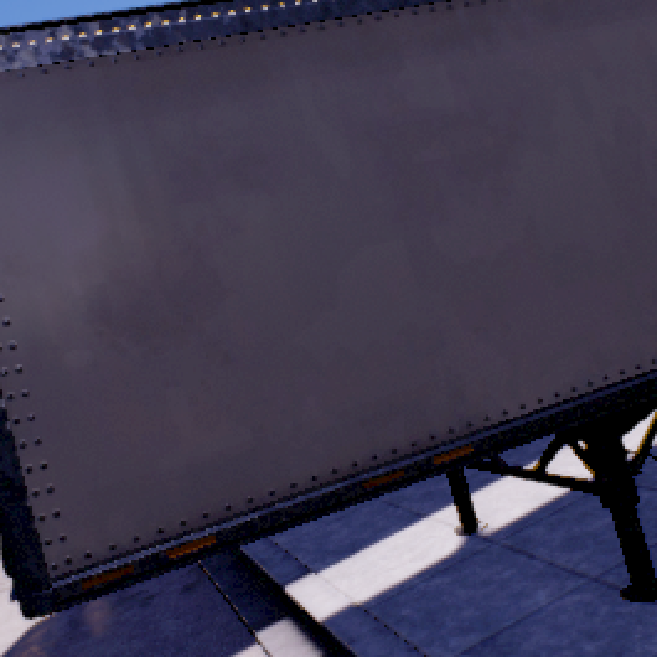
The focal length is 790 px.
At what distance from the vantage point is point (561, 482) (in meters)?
5.67

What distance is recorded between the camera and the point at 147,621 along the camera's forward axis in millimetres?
8719

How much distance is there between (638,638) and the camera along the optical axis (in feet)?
15.5

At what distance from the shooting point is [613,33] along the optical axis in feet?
16.7

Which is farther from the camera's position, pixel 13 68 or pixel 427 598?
pixel 427 598

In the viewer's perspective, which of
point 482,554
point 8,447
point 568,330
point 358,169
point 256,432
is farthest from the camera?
point 482,554

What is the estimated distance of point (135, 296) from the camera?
4.01 metres

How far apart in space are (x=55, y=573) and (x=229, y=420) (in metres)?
1.11

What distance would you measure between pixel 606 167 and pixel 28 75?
3.45 meters

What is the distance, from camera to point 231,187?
4.21 meters

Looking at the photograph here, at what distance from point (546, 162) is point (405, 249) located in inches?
43.8

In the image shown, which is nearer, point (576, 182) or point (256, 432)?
point (256, 432)

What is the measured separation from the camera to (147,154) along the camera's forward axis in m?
4.07

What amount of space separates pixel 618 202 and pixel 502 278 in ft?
3.22

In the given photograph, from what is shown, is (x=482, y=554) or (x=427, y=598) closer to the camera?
(x=427, y=598)

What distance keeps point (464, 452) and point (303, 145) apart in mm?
1939

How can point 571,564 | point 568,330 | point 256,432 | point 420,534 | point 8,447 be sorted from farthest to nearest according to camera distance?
point 420,534 → point 571,564 → point 568,330 → point 256,432 → point 8,447

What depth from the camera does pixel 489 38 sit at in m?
4.80

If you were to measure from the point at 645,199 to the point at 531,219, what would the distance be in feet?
2.78

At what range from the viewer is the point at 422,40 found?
15.2 ft

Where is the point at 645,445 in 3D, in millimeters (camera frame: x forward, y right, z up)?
(5159, 1976, -709)

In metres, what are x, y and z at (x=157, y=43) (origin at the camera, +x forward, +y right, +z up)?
(4.11, -0.92, 1.54)

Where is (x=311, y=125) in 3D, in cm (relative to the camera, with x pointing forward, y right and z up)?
(438, -11, 115)
